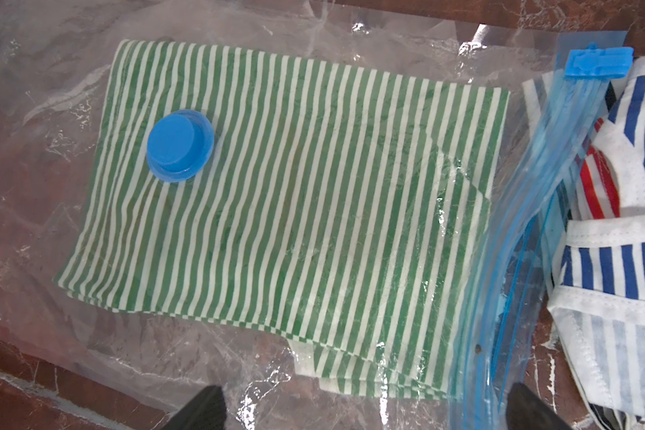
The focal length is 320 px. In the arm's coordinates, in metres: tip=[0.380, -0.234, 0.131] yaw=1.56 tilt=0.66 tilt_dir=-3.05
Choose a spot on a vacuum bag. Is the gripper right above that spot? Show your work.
Vacuum bag: at (33, 88)
Spot straight below the gripper: (376, 339)
Error right in the picture ≈ -0.288 m
Error up in the picture ≈ 0.185 m
Picture right, in the arm's axes = (cos(yaw), sin(yaw)) = (cos(1.56), sin(1.56)) = (0.011, 1.000)
Picture up, in the arm's axes = (-sin(yaw), cos(yaw)) = (-1.000, 0.011)
Move = error right × picture right + error up × picture up = -0.288 × (0.011, 1.000) + 0.185 × (-1.000, 0.011) = (-0.188, -0.286) m
New position = tip + move = (0.380, -0.234) + (-0.188, -0.286) = (0.192, -0.520) m
Length of the move = √((-0.188)² + (-0.286)²) = 0.342 m
Lined up (within 0.02 m)? 0.342 ≥ 0.02, so no
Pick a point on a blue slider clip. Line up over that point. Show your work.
Blue slider clip: at (597, 61)
Spot straight below the gripper: (376, 339)
Error right in the picture ≈ 0.127 m
Error up in the picture ≈ 0.147 m
Picture right, in the arm's axes = (cos(yaw), sin(yaw)) = (cos(1.56), sin(1.56)) = (0.011, 1.000)
Picture up, in the arm's axes = (-sin(yaw), cos(yaw)) = (-1.000, 0.011)
Move = error right × picture right + error up × picture up = 0.127 × (0.011, 1.000) + 0.147 × (-1.000, 0.011) = (-0.146, 0.129) m
New position = tip + move = (0.380, -0.234) + (-0.146, 0.129) = (0.234, -0.105) m
Length of the move = √((-0.146)² + 0.129²) = 0.195 m
Lined up already (within 0.02 m)? 0.195 ≥ 0.02, so no
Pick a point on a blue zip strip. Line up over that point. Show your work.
Blue zip strip: at (497, 278)
Spot straight below the gripper: (376, 339)
Error right in the picture ≈ 0.077 m
Error up in the picture ≈ 0.036 m
Picture right, in the arm's axes = (cos(yaw), sin(yaw)) = (cos(1.56), sin(1.56)) = (0.011, 1.000)
Picture up, in the arm's axes = (-sin(yaw), cos(yaw)) = (-1.000, 0.011)
Move = error right × picture right + error up × picture up = 0.077 × (0.011, 1.000) + 0.036 × (-1.000, 0.011) = (-0.035, 0.077) m
New position = tip + move = (0.380, -0.234) + (-0.035, 0.077) = (0.345, -0.157) m
Length of the move = √((-0.035)² + 0.077²) = 0.085 m
Lined up already (within 0.02 m)? 0.085 ≥ 0.02, so no
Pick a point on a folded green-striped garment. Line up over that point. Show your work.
Folded green-striped garment: at (293, 210)
Spot straight below the gripper: (376, 339)
Error right in the picture ≈ -0.059 m
Error up in the picture ≈ 0.081 m
Picture right, in the arm's axes = (cos(yaw), sin(yaw)) = (cos(1.56), sin(1.56)) = (0.011, 1.000)
Picture up, in the arm's axes = (-sin(yaw), cos(yaw)) = (-1.000, 0.011)
Move = error right × picture right + error up × picture up = -0.059 × (0.011, 1.000) + 0.081 × (-1.000, 0.011) = (-0.082, -0.058) m
New position = tip + move = (0.380, -0.234) + (-0.082, -0.058) = (0.298, -0.292) m
Length of the move = √((-0.082)² + (-0.058)²) = 0.100 m
Lined up already (within 0.02 m)? 0.100 ≥ 0.02, so no
